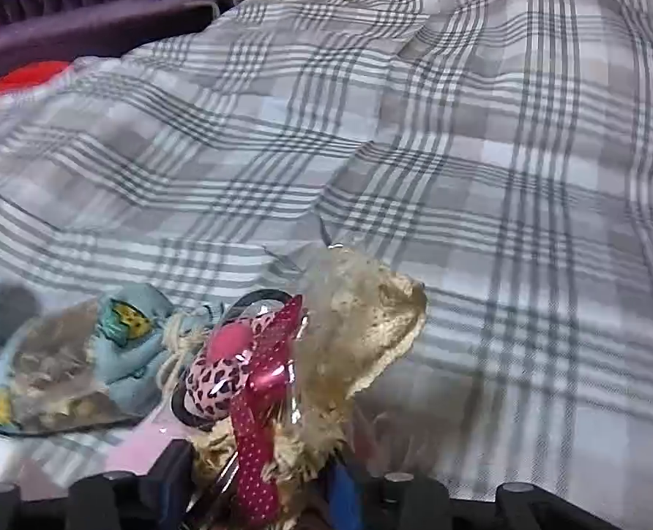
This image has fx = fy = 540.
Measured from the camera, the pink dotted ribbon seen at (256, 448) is 0.12 meters away.
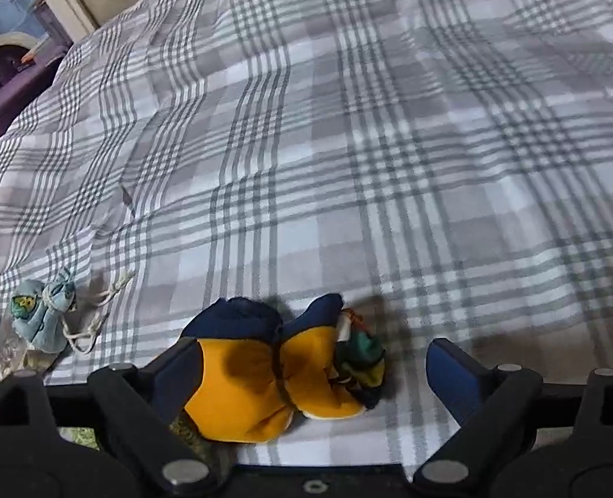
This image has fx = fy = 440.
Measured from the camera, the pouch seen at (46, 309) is 0.26 meters away.
